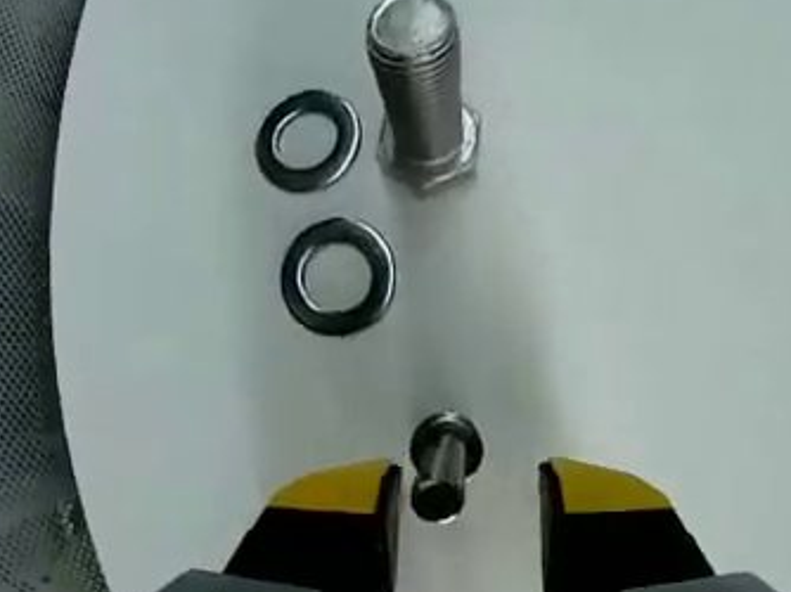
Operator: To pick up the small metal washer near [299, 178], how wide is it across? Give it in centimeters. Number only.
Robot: 3.6
